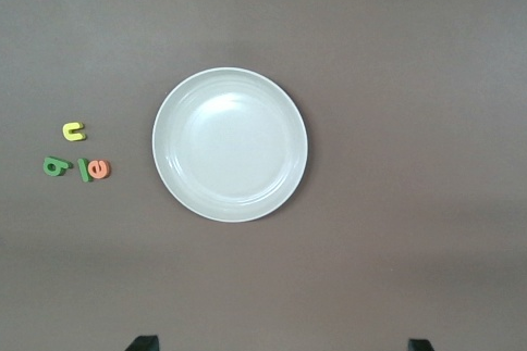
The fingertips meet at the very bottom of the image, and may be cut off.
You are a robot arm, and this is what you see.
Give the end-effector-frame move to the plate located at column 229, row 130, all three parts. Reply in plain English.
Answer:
3.9 inches to the left, 3.9 inches up and 16.0 inches forward, relative to the hand.
